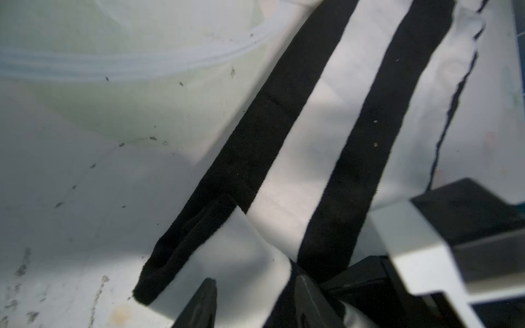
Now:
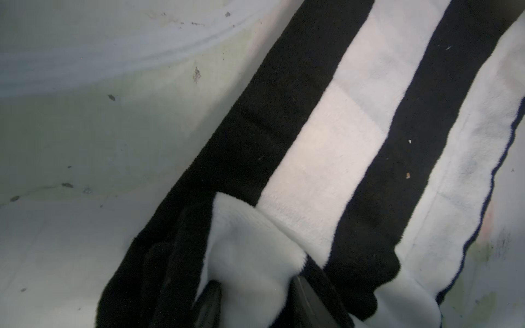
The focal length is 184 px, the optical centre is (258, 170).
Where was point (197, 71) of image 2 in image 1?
[233, 70]
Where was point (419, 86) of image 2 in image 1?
[379, 84]
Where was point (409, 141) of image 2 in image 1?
[375, 121]
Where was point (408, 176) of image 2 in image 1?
[375, 145]
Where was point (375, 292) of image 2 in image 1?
[360, 230]
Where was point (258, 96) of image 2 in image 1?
[272, 87]
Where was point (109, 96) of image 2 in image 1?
[179, 83]
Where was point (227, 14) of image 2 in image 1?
[251, 35]
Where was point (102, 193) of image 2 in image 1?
[174, 145]
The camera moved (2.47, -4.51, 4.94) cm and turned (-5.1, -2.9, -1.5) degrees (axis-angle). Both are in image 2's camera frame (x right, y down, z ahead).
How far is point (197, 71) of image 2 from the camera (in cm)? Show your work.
Match in image 1: (233, 70)
Lens distortion: small, but non-square pixels can throw off triangulation
Depth by eye ≈ 11.1 cm
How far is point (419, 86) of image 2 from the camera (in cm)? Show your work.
Match in image 1: (379, 84)
Lens distortion: small, but non-square pixels can throw off triangulation
Depth by eye ≈ 15.3 cm
